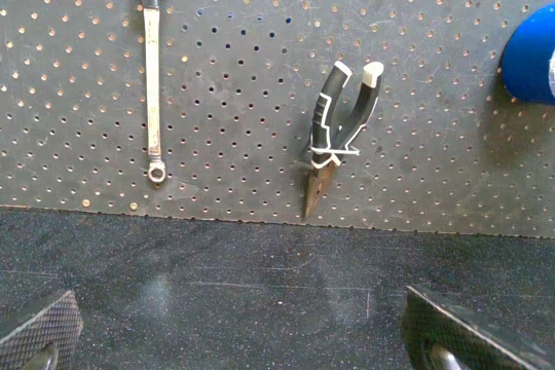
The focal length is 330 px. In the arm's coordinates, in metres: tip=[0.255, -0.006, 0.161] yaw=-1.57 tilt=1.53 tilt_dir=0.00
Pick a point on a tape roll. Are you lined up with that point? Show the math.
Tape roll: at (533, 60)
Spot straight below the gripper: below the picture
Error right in the picture ~ 0.235 m
Error up in the picture ~ 0.246 m
Picture right, in the arm's axes = (cos(yaw), sin(yaw)) = (cos(-1.57), sin(-1.57)) = (0.001, -1.000)
Picture up, in the arm's axes = (-sin(yaw), cos(yaw)) = (1.000, 0.001)
Move = error right * picture right + error up * picture up = 0.235 * (0.001, -1.000) + 0.246 * (1.000, 0.001) = (0.246, -0.235) m
New position = tip + move = (0.255, -0.006) + (0.246, -0.235) = (0.501, -0.241) m
Distance to move = sqrt(0.246**2 + (-0.235)**2) = 0.340 m
Lined up (within 0.02 m)? 0.340 >= 0.02, so no
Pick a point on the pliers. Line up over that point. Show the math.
Pliers: at (344, 133)
Spot straight below the gripper: below the picture
Error right in the picture ~ 0.094 m
Error up in the picture ~ 0.238 m
Picture right, in the arm's axes = (cos(yaw), sin(yaw)) = (cos(-1.57), sin(-1.57)) = (0.001, -1.000)
Picture up, in the arm's axes = (-sin(yaw), cos(yaw)) = (1.000, 0.001)
Move = error right * picture right + error up * picture up = 0.094 * (0.001, -1.000) + 0.238 * (1.000, 0.001) = (0.238, -0.094) m
New position = tip + move = (0.255, -0.006) + (0.238, -0.094) = (0.493, -0.100) m
Distance to move = sqrt(0.238**2 + (-0.094)**2) = 0.256 m
Lined up already (within 0.02 m)? 0.256 >= 0.02, so no
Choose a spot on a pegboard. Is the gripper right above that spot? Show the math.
Pegboard: at (29, 109)
Spot straight below the gripper: below the picture
Error right in the picture ~ -0.213 m
Error up in the picture ~ 0.241 m
Picture right, in the arm's axes = (cos(yaw), sin(yaw)) = (cos(-1.57), sin(-1.57)) = (0.001, -1.000)
Picture up, in the arm's axes = (-sin(yaw), cos(yaw)) = (1.000, 0.001)
Move = error right * picture right + error up * picture up = -0.213 * (0.001, -1.000) + 0.241 * (1.000, 0.001) = (0.241, 0.213) m
New position = tip + move = (0.255, -0.006) + (0.241, 0.213) = (0.496, 0.207) m
Distance to move = sqrt(0.241**2 + 0.213**2) = 0.322 m
Lined up (within 0.02 m)? 0.322 >= 0.02, so no
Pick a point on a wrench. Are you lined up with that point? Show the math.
Wrench: at (150, 30)
Spot straight below the gripper: below the picture
Error right in the picture ~ -0.092 m
Error up in the picture ~ 0.247 m
Picture right, in the arm's axes = (cos(yaw), sin(yaw)) = (cos(-1.57), sin(-1.57)) = (0.001, -1.000)
Picture up, in the arm's axes = (-sin(yaw), cos(yaw)) = (1.000, 0.001)
Move = error right * picture right + error up * picture up = -0.092 * (0.001, -1.000) + 0.247 * (1.000, 0.001) = (0.247, 0.092) m
New position = tip + move = (0.255, -0.006) + (0.247, 0.092) = (0.502, 0.086) m
Distance to move = sqrt(0.247**2 + 0.092**2) = 0.264 m
Lined up (within 0.02 m)? 0.264 >= 0.02, so no
